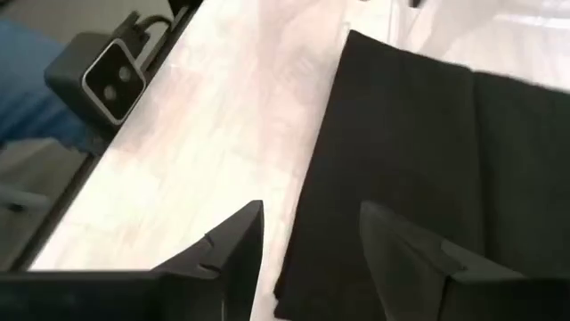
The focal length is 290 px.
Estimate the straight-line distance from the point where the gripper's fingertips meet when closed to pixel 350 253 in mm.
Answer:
74

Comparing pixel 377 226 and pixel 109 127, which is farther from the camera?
pixel 109 127

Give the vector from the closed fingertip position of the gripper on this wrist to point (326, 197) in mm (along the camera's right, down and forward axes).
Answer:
(15, 4, 76)

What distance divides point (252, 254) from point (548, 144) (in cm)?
24.5

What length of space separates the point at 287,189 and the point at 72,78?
0.149m

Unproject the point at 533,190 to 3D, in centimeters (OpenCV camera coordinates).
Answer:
(16.7, 1.9, 19.3)

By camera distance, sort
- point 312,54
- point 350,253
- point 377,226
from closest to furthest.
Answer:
point 377,226
point 350,253
point 312,54

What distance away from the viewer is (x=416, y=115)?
0.722ft

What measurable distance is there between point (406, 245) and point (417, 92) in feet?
0.632

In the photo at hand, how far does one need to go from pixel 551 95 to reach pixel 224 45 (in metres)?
0.280

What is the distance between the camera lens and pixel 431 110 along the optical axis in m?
0.223

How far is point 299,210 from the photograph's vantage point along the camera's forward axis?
180 millimetres

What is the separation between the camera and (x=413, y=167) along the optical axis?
0.198 metres

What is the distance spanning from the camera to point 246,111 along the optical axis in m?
0.218

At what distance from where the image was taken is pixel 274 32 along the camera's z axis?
263 mm

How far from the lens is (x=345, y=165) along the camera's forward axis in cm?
19.6

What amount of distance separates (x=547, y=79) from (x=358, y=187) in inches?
8.23

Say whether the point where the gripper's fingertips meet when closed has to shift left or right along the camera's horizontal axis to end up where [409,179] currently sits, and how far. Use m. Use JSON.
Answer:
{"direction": "right", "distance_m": 0.071}

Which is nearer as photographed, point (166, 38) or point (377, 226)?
point (377, 226)

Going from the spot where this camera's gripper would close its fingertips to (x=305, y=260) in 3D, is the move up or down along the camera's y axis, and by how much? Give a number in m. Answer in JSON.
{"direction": "down", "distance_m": 0.038}

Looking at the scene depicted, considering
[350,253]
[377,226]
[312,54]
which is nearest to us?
[377,226]

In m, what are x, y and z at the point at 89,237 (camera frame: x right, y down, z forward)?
(-0.116, 0.044, 0.169)

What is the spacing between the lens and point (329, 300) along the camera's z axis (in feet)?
0.512

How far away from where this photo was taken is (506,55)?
0.262m

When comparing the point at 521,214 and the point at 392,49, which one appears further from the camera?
the point at 392,49

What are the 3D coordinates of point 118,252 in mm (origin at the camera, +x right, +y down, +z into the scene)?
(-97, 52, 165)

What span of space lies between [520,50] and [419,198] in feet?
0.656
